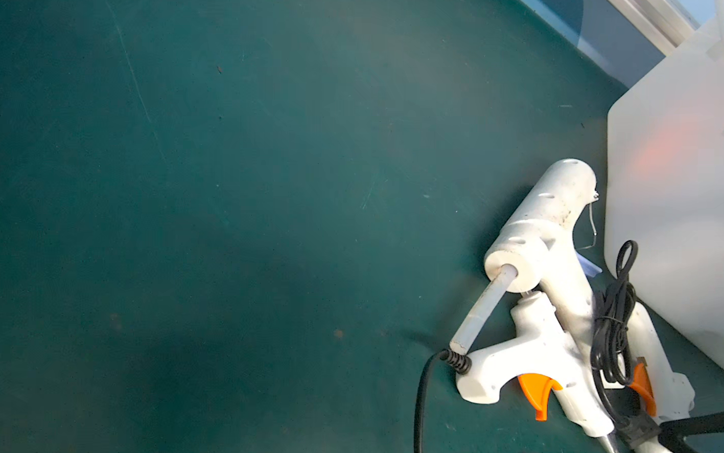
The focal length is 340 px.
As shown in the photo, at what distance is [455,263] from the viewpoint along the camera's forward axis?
237mm

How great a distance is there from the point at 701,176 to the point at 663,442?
0.605ft

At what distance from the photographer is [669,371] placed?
0.279 metres

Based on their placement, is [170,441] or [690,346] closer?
[170,441]

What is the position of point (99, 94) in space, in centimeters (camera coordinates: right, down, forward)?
(-12.9, -6.0, 16.9)

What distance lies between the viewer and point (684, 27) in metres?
0.397

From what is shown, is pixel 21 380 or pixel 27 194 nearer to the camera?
pixel 21 380

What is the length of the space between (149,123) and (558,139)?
353 mm

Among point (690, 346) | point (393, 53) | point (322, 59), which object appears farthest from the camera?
point (690, 346)

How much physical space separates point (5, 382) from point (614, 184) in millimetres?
457

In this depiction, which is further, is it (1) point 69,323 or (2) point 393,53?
(2) point 393,53

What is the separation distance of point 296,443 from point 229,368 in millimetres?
46

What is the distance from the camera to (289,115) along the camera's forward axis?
21.7 cm

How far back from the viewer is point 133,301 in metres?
0.144

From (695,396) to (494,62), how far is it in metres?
0.351

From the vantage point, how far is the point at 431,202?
24.7cm

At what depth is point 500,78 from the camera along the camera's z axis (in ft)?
1.129

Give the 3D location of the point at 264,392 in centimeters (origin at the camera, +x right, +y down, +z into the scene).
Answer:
(-4.6, 7.4, 15.5)

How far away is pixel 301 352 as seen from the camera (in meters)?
0.169

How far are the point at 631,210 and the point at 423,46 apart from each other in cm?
22.8

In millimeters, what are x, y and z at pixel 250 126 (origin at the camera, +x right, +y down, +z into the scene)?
(-65, -53, 202)

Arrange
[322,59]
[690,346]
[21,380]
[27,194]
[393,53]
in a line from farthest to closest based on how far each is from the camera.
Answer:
[690,346] > [393,53] > [322,59] > [27,194] > [21,380]

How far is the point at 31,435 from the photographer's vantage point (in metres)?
0.114
